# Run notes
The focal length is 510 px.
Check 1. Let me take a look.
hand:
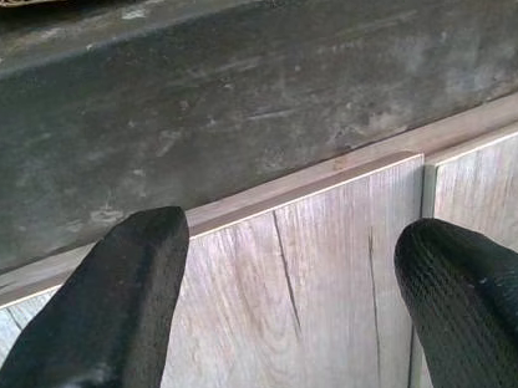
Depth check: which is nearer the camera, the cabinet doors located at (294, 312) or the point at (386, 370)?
cabinet doors located at (294, 312)

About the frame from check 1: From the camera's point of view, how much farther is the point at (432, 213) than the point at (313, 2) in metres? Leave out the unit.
0.081

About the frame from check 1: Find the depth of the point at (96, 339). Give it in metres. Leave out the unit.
0.061

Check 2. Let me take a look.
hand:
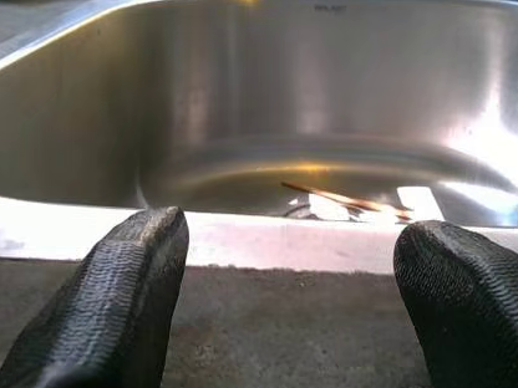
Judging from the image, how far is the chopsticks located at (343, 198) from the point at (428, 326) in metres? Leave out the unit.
0.453

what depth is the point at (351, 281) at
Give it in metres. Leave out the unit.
0.113

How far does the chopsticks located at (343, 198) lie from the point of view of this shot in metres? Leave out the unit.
0.540

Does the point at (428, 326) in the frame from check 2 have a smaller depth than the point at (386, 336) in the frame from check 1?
Yes

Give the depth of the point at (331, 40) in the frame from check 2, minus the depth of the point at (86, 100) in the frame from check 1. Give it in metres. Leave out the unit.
0.374

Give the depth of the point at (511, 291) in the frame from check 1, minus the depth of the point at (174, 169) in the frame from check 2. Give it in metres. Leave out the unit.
-0.456

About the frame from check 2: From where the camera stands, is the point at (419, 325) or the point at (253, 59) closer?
point at (419, 325)

